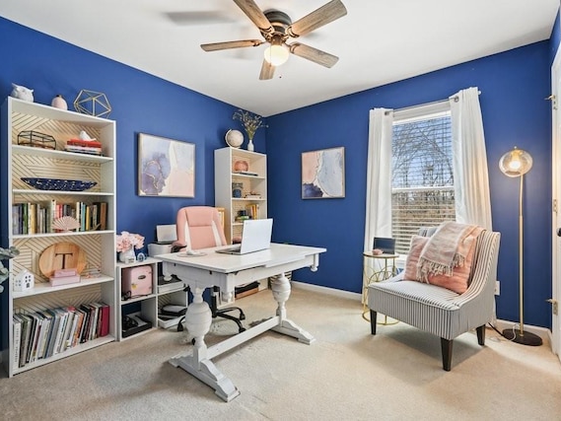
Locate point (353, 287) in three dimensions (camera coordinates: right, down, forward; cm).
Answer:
(91, 96, 348)

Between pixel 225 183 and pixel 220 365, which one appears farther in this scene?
pixel 225 183

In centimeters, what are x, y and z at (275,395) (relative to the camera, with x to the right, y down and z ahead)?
(-3, 111, 169)

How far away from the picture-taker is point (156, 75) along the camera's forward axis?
307 cm

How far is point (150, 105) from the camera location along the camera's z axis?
3043 millimetres

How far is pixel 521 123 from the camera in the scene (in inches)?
95.5

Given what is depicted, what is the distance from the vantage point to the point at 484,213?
99.1 inches

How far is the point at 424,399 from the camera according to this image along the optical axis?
1618mm

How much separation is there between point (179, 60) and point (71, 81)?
0.94 metres

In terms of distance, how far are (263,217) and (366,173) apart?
1565 mm

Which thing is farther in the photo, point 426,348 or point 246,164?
point 246,164

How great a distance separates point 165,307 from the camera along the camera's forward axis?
299 cm

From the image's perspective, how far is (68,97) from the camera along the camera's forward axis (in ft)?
8.14

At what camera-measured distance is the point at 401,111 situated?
122 inches

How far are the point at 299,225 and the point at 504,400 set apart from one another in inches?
111

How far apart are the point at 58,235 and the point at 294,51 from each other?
7.43 ft

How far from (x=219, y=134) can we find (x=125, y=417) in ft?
10.1

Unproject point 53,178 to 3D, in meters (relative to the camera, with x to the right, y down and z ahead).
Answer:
(-1.76, -0.24, 2.24)

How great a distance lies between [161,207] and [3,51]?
169 centimetres

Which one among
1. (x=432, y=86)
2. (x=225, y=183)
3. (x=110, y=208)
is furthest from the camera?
(x=225, y=183)

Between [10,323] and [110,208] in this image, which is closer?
[10,323]

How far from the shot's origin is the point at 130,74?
9.42 ft

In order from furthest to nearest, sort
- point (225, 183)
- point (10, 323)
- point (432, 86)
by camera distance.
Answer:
point (225, 183), point (432, 86), point (10, 323)
